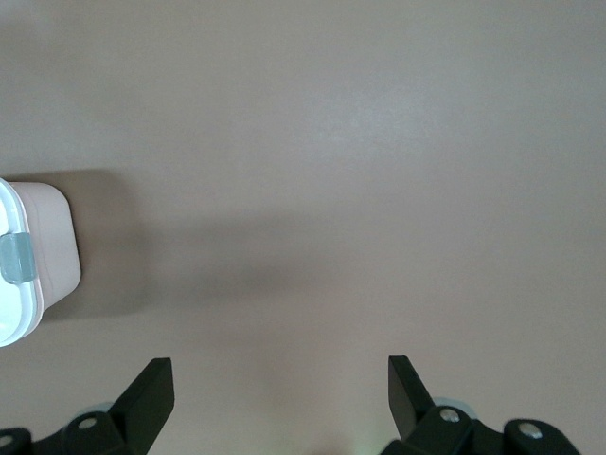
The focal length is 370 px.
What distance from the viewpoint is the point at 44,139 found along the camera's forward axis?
0.60 metres

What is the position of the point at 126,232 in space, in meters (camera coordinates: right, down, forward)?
(-0.308, 0.006, 0.630)

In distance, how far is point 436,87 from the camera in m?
0.57

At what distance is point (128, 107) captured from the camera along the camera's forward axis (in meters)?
0.59

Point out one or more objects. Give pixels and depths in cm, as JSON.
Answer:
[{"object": "box", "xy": [43, 256], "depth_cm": 52.5}]

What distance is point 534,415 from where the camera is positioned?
26.17 inches

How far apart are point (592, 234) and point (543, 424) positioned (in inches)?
25.72

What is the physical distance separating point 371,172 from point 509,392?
0.47m

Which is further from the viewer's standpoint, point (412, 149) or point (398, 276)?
point (398, 276)

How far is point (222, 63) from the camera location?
0.57m

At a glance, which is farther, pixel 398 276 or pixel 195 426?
pixel 195 426

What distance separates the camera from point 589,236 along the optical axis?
0.60 m

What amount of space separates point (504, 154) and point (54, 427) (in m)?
0.96

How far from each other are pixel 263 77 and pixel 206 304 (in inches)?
15.56

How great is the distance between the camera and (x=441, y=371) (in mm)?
655

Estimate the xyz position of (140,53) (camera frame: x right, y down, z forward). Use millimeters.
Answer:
(-260, -278, 575)

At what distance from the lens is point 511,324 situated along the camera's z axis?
63.4 centimetres
